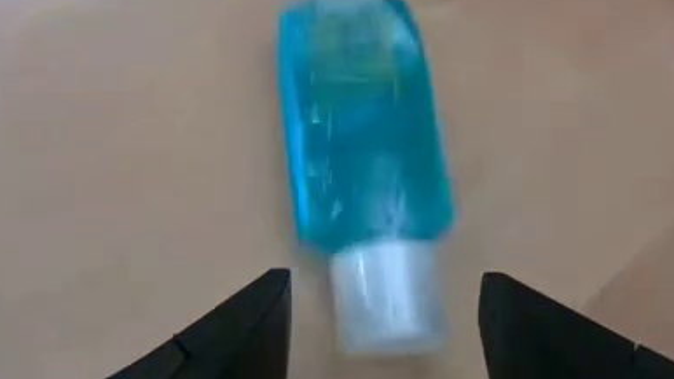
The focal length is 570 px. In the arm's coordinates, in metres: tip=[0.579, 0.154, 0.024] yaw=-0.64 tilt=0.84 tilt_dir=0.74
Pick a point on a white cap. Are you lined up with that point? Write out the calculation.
White cap: pixel (386, 280)
Spot straight below the gripper: (378, 299)
Offset right in the image ≈ 0.001 m
Offset up in the image ≈ 0.005 m
Image right, in the arm's axes = (cos(yaw), sin(yaw)) = (cos(-0.64), sin(-0.64)) = (0.802, -0.597)
Image up, in the arm's axes = (-sin(yaw), cos(yaw)) = (0.597, 0.802)
Move = offset right × image right + offset up × image up = 0.001 × (0.802, -0.597) + 0.005 × (0.597, 0.802) = (0.004, 0.003) m
Goal = tip + move = (0.579, 0.154) + (0.004, 0.003) = (0.583, 0.157) m
Length of the move = √(0.004² + 0.003²) = 0.005 m
Lined up (within 0.02 m)? 0.005 < 0.02, so yes
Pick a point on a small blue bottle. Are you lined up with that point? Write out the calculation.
Small blue bottle: pixel (367, 163)
Spot straight below the gripper: (378, 299)
Offset right in the image ≈ -0.002 m
Offset up in the image ≈ 0.031 m
Image right, in the arm's axes = (cos(yaw), sin(yaw)) = (cos(-0.64), sin(-0.64)) = (0.802, -0.597)
Image up, in the arm's axes = (-sin(yaw), cos(yaw)) = (0.597, 0.802)
Move = offset right × image right + offset up × image up = -0.002 × (0.802, -0.597) + 0.031 × (0.597, 0.802) = (0.017, 0.026) m
Goal = tip + move = (0.579, 0.154) + (0.017, 0.026) = (0.596, 0.180) m
Length of the move = √(0.017² + 0.026²) = 0.031 m
Lined up (within 0.02 m)? 0.031 ≥ 0.02, so no
